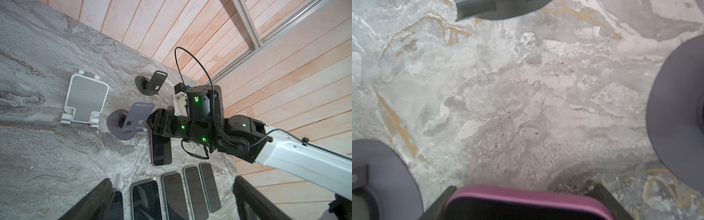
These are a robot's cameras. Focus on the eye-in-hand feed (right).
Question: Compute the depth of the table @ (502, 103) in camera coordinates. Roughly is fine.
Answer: approx. 109 millimeters

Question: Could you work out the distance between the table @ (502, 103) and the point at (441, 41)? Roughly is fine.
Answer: approx. 57 millimeters

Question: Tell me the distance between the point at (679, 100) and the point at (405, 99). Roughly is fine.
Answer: approx. 164 millimeters

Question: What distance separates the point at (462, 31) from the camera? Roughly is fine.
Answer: approx. 112 millimeters

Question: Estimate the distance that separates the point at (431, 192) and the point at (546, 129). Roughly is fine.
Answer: approx. 78 millimeters

